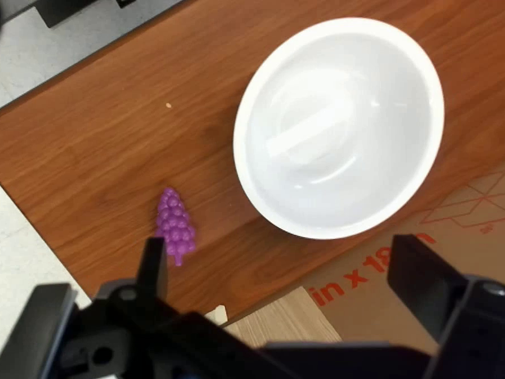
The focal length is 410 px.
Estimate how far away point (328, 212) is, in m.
0.441
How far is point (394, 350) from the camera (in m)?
0.094
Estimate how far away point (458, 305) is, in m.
0.102
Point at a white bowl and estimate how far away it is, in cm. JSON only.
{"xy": [340, 117], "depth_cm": 44.5}
